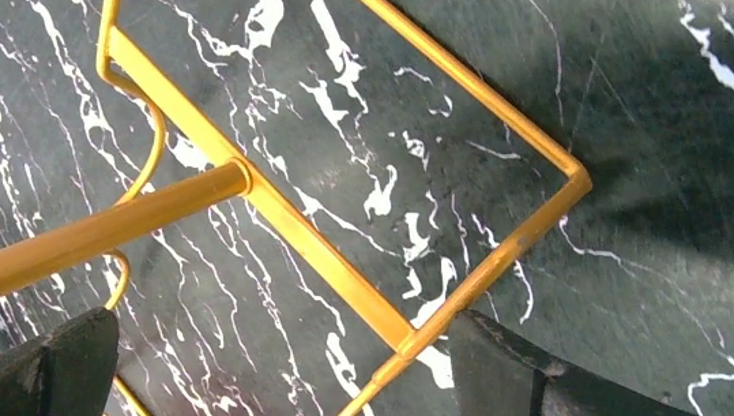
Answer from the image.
Comparing the surface at x=3, y=127 and the surface at x=332, y=216, the smaller distance from the camera belongs to the surface at x=332, y=216.
As for the surface at x=194, y=293 and the surface at x=534, y=188, the farther away is the surface at x=194, y=293.
Comparing the surface at x=537, y=128 with the surface at x=52, y=179, the nearer to the camera is the surface at x=537, y=128.
The camera depth at the surface at x=275, y=161 is 24.0 centimetres.
Between the surface at x=537, y=128 and the surface at x=275, y=161, the distance is 10.7 centimetres.
distance from the surface at x=534, y=188 to the surface at x=332, y=216 is roughly 8.1 centimetres
